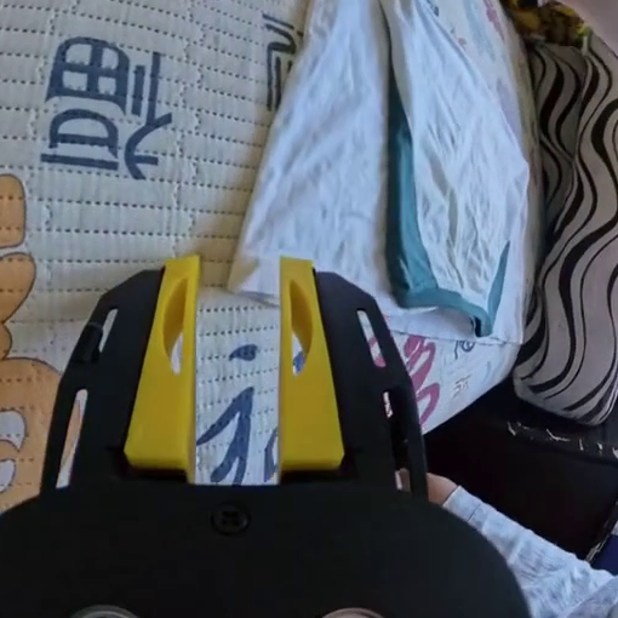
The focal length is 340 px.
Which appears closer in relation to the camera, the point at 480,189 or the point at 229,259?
the point at 229,259

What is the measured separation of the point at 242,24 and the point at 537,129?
98.0cm

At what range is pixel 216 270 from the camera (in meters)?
0.159

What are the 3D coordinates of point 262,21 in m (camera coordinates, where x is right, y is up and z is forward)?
(-0.020, 0.164, 0.149)

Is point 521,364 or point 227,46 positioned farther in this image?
point 521,364

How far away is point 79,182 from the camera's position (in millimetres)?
107

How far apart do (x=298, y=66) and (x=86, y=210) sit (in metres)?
0.148

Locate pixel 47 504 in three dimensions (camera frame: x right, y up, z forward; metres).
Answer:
(-0.043, -0.037, 0.044)

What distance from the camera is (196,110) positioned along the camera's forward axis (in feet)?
0.443

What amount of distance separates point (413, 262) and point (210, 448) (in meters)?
0.205

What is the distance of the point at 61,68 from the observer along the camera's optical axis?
0.089 meters

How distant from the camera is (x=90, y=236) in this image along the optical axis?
0.378 ft

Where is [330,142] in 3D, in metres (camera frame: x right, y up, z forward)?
(0.016, 0.104, 0.199)

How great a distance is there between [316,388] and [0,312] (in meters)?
0.120

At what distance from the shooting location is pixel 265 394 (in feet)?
0.634

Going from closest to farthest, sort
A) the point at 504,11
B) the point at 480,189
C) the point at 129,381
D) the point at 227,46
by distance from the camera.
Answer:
the point at 129,381, the point at 227,46, the point at 480,189, the point at 504,11

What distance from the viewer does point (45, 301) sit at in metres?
0.107

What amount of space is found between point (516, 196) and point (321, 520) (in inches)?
25.04

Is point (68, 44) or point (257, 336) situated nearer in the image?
point (68, 44)

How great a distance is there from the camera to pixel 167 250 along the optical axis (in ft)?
0.458

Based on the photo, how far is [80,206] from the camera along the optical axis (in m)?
0.110

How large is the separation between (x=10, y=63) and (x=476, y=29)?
2.043 ft

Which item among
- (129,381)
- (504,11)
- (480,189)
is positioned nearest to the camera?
(129,381)
